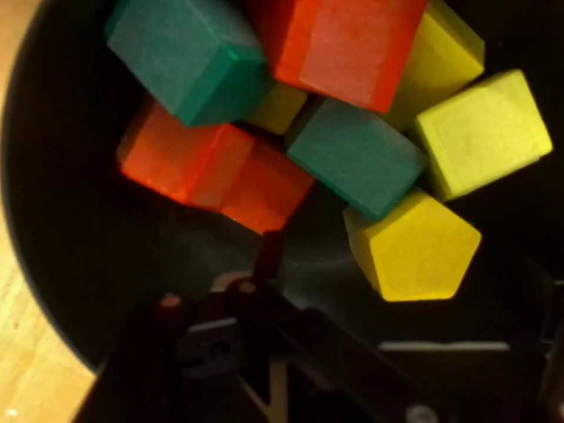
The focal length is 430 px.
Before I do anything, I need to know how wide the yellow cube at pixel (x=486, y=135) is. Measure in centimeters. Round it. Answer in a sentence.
The yellow cube at pixel (x=486, y=135) is approximately 3 cm in width.

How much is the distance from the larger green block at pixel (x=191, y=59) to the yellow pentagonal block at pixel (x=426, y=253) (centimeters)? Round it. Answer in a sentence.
The distance separating the larger green block at pixel (x=191, y=59) and the yellow pentagonal block at pixel (x=426, y=253) is roughly 9 cm.

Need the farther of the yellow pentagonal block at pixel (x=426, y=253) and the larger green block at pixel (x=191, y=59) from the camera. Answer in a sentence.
From the camera's viewpoint, the farther of the yellow pentagonal block at pixel (x=426, y=253) and the larger green block at pixel (x=191, y=59) is the yellow pentagonal block.

